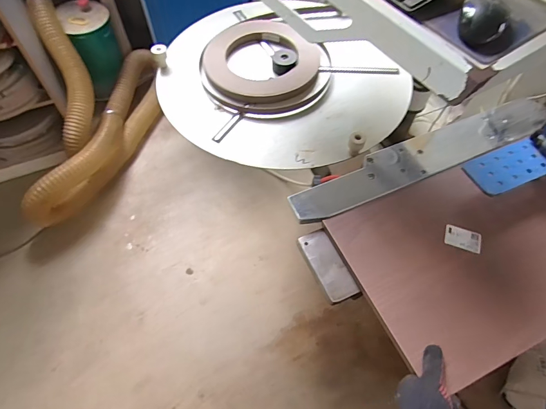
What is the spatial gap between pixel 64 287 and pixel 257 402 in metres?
0.954

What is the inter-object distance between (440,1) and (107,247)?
1589 mm

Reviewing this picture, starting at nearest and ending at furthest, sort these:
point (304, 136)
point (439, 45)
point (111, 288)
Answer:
point (439, 45) → point (304, 136) → point (111, 288)

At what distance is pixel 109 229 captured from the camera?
1.696m

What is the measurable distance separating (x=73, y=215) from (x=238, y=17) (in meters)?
1.161

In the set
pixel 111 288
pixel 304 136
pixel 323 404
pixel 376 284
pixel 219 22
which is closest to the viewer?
pixel 376 284

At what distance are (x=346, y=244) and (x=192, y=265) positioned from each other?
3.672ft

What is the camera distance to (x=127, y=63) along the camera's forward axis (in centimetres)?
212.7

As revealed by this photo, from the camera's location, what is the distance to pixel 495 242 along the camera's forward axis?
63.3 cm

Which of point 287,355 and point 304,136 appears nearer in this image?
point 304,136

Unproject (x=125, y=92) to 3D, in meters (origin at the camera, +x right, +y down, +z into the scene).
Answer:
(-0.842, -0.639, 2.056)

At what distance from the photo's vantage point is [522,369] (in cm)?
134.1

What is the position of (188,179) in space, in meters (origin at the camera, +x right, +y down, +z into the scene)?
(-0.441, -0.133, 1.872)

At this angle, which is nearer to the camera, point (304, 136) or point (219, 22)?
point (304, 136)

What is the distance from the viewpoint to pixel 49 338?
1.451m

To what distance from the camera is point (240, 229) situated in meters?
1.724

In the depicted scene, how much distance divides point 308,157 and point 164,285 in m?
1.042

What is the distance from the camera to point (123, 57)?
212.4cm

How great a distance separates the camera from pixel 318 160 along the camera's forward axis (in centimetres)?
81.0

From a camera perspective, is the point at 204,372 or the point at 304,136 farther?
the point at 204,372

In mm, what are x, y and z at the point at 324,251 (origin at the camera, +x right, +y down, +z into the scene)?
(95, 86, 659)

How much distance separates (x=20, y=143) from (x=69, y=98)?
35.4 centimetres

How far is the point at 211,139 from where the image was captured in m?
0.845
